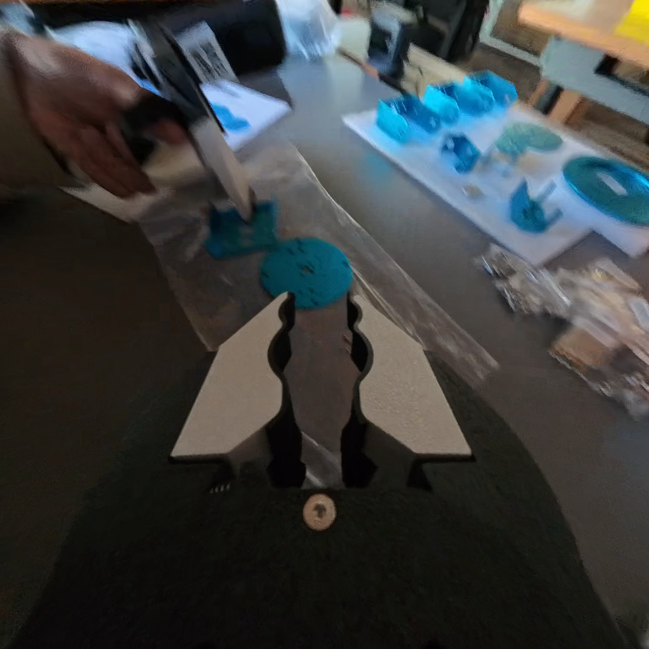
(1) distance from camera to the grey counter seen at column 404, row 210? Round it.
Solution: Estimated at 12 in.
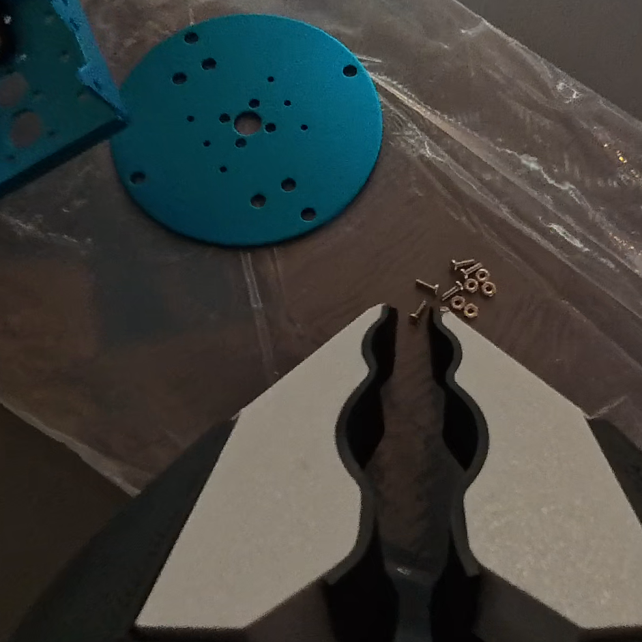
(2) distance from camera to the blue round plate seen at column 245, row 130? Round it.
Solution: Estimated at 7 in.
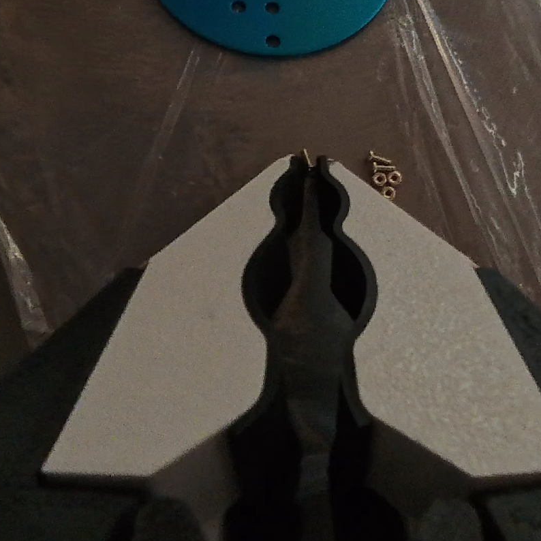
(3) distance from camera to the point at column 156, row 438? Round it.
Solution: Estimated at 3 in.
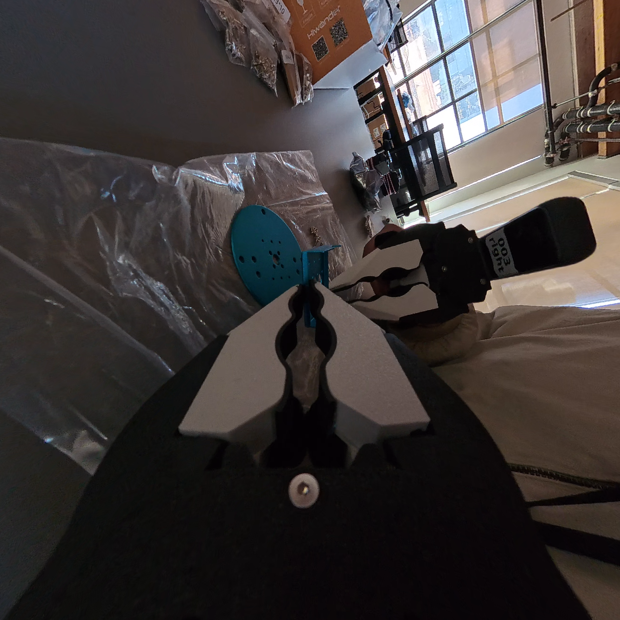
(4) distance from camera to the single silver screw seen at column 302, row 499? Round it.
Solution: Estimated at 2 in.
